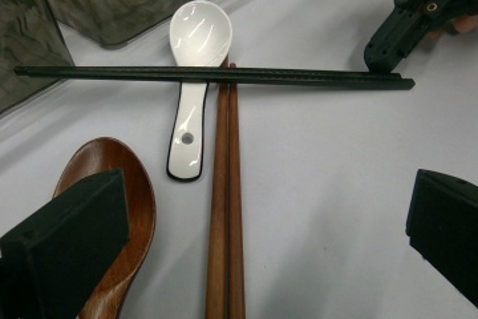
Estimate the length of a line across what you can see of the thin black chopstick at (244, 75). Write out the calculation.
Real size ≈ 24.8 cm
Edges: (16, 67), (413, 82)
Size in pixels = √((413 − 16)² + (82 − 67)²) = 397 px
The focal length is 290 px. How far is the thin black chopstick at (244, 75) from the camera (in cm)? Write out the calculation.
Distance = focal length × real size ÷ size in pixels = 290 × 24.8 ÷ 397 = 18.1 cm
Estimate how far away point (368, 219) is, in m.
0.143
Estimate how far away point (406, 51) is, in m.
0.190
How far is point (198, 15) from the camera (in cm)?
20.1
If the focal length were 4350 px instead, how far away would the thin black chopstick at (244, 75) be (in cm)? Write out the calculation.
Distance = focal length × real size ÷ size in pixels = 4350 × 24.8 ÷ 397 = 271.7 cm
